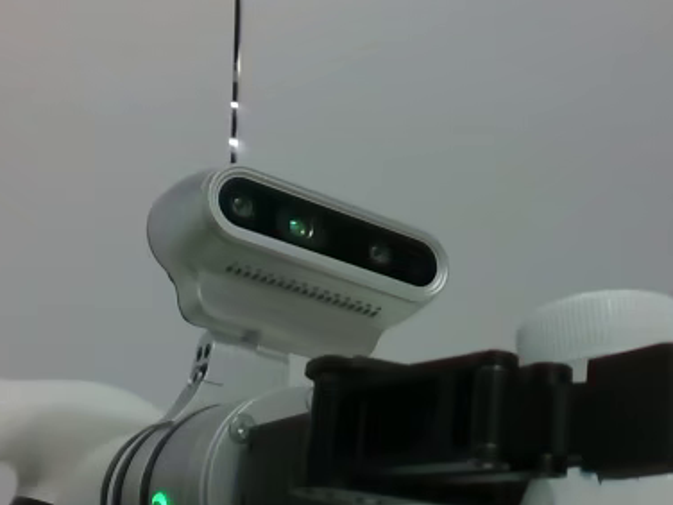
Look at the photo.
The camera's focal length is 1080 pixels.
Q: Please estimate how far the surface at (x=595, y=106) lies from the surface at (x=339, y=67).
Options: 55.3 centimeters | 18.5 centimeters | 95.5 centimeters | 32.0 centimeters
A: 18.5 centimeters
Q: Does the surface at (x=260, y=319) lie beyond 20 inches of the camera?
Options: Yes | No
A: No
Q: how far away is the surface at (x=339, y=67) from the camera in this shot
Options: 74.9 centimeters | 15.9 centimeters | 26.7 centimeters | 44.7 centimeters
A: 74.9 centimeters
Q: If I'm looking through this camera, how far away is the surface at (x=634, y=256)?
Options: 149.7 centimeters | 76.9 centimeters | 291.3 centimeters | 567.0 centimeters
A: 76.9 centimeters
